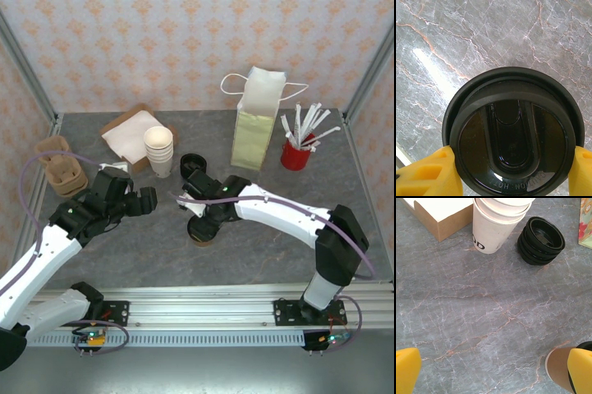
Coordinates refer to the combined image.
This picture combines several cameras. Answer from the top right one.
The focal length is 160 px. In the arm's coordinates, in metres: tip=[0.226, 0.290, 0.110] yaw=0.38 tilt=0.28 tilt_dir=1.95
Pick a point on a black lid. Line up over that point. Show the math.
Black lid: pixel (513, 130)
Spot straight below the gripper: (517, 152)
Gap right in the picture ≈ -0.003 m
Gap up in the picture ≈ 0.014 m
Picture right, in the arm's axes = (cos(yaw), sin(yaw)) = (cos(0.38), sin(0.38)) = (0.929, 0.371)
Picture up, in the arm's axes = (-sin(yaw), cos(yaw)) = (-0.371, 0.929)
Move = gap right · picture right + gap up · picture up = -0.003 · (0.929, 0.371) + 0.014 · (-0.371, 0.929) = (-0.008, 0.012) m
Goal = tip + move = (0.226, 0.290) + (-0.008, 0.012) = (0.218, 0.302) m
Distance to move = √((-0.008)² + 0.012²) = 0.014 m
Lined up before moving (within 0.02 m)? 0.014 < 0.02, so yes
